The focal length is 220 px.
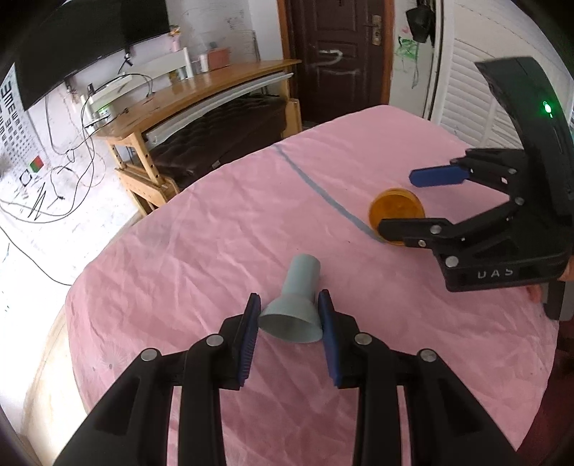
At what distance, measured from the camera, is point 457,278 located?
84mm

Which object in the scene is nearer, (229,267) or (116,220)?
(229,267)

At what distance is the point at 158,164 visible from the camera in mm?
816

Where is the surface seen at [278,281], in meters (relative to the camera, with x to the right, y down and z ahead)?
(-0.006, 0.024, 0.141)

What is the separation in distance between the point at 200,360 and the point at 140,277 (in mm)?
117

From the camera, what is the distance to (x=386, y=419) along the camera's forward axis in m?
0.04

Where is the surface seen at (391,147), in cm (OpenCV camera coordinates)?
(13.0, -12.1, 23.5)

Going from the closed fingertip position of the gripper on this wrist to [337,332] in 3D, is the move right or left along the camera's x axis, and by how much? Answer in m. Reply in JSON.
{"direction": "right", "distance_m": 0.020}

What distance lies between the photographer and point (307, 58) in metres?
1.34

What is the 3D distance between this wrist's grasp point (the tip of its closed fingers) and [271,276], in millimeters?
21

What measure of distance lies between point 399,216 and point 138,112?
3.355ft

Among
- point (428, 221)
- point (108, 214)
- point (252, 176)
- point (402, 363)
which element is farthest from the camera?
point (108, 214)

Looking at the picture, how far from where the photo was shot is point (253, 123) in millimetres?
1003

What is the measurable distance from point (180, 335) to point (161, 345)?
16mm

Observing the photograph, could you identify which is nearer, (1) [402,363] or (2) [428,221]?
(1) [402,363]

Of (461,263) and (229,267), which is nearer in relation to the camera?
(461,263)

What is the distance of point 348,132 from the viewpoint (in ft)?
0.85

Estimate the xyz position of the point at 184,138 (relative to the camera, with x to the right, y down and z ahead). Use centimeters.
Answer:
(-51.5, -52.5, 91.9)

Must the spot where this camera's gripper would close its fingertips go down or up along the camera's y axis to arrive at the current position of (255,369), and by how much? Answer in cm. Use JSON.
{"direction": "down", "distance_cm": 3.4}

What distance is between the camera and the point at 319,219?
0.17 m

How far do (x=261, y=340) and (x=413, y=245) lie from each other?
11.3 centimetres

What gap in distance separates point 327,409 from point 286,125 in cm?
150.4

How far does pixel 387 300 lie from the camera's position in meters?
0.13

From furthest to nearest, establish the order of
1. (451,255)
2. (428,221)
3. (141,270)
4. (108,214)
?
(108,214) > (141,270) > (428,221) > (451,255)

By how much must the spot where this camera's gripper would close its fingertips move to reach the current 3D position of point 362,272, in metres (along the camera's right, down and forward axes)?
(0.050, -0.016, 0.009)

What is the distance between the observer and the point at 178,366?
0.216ft

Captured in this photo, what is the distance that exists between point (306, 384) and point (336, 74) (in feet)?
6.38
